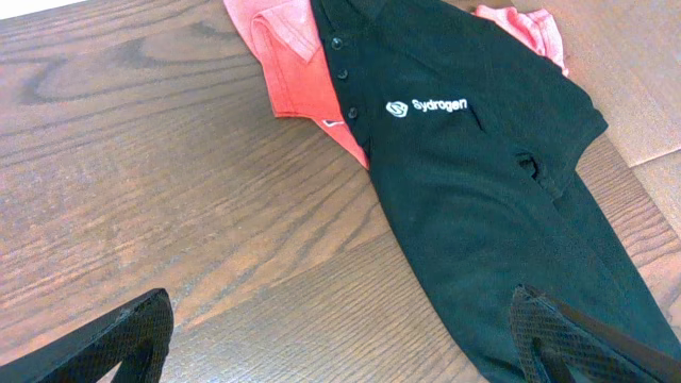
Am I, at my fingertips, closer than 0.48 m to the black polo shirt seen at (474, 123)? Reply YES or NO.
YES
